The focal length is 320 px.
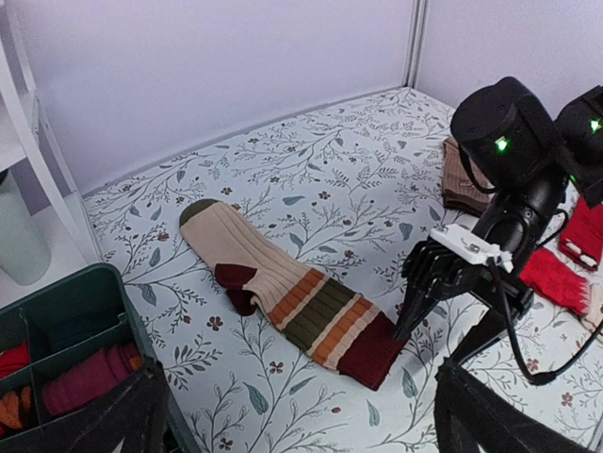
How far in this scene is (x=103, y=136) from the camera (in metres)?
0.453

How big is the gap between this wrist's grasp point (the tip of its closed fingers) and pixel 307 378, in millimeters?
203

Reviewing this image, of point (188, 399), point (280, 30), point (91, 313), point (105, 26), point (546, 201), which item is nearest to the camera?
point (546, 201)

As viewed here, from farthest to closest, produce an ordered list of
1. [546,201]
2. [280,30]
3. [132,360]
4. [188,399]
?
[280,30] > [188,399] > [132,360] > [546,201]

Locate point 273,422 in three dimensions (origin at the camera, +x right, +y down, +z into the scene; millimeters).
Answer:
(-22, 175, 244)

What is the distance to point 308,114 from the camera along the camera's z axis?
647 millimetres

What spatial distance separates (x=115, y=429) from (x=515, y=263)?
0.264 meters

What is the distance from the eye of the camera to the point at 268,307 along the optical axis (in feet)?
1.022

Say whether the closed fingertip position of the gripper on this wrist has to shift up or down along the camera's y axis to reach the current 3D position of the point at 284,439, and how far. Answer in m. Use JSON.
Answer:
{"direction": "down", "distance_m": 0.134}

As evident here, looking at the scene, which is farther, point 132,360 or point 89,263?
point 89,263

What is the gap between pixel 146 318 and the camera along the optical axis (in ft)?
1.030

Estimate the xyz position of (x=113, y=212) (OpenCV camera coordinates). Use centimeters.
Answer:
(-28.1, -1.4, 43.3)

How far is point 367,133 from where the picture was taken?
0.593 meters

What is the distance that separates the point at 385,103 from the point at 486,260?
0.622 meters

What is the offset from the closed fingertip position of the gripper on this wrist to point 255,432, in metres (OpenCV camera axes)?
(-0.038, 0.131, 0.143)

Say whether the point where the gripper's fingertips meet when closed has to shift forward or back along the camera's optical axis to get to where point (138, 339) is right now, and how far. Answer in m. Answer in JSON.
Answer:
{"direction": "forward", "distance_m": 0.120}

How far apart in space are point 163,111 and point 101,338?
0.403 m

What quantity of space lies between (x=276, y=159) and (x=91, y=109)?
12.58 inches

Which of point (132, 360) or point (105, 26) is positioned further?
point (105, 26)

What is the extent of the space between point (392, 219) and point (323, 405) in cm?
26.1

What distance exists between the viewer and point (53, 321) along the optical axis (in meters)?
0.253

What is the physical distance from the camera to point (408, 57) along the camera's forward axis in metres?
0.789

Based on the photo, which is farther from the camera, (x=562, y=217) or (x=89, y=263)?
(x=562, y=217)

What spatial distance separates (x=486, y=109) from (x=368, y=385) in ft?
0.818

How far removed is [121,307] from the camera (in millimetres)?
296

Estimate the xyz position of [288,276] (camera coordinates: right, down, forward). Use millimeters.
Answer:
(-11, 58, 347)

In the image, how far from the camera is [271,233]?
406 mm
